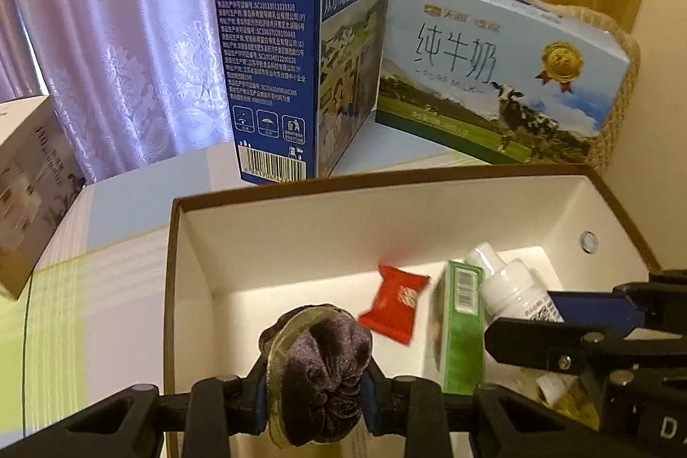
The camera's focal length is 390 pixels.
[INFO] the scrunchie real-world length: 2.0 inches.
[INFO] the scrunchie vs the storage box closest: The scrunchie.
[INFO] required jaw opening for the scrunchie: 1.3 inches.
